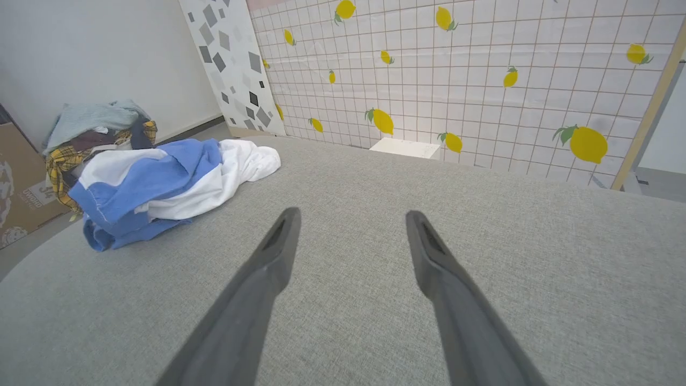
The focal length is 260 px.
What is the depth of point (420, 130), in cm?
90.2
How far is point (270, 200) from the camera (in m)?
0.343
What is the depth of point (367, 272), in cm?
22.3
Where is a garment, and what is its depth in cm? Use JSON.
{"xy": [143, 189], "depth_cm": 27.4}
